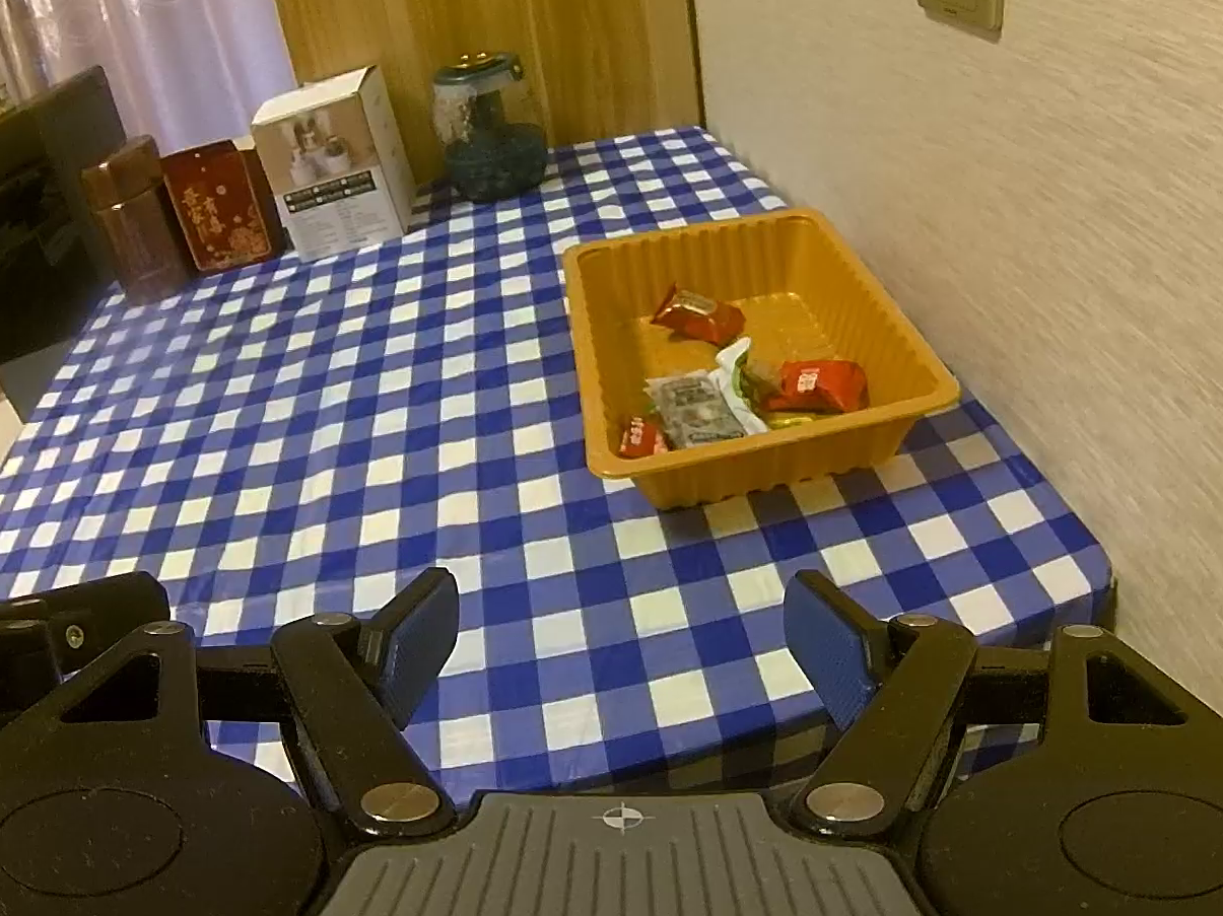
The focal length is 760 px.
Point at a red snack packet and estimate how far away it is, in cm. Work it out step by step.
Location: (693, 315)
Endpoints: (659, 304), (741, 331)
Size in the image = √((741 - 659)² + (331 - 304)²) = 86 px
Physical size ≈ 6.7 cm
Depth = focal length × physical size / size in the image = 760 × 6.7 / 86 = 59.2 cm
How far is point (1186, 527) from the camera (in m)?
0.304
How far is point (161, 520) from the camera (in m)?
0.513
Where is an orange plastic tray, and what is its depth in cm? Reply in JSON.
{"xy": [812, 301], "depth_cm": 59.6}
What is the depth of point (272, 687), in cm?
8.2
